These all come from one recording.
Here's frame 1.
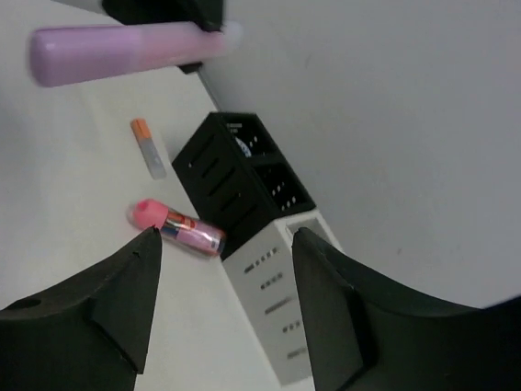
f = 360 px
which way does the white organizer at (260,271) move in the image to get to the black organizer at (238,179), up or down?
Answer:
Up.
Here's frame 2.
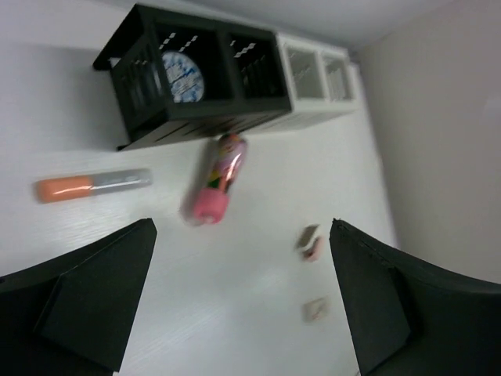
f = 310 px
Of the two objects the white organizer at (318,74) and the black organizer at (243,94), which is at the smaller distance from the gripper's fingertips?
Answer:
The black organizer.
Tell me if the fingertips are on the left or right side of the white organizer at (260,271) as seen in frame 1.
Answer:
Left.
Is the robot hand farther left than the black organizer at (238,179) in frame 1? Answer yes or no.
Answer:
Yes.
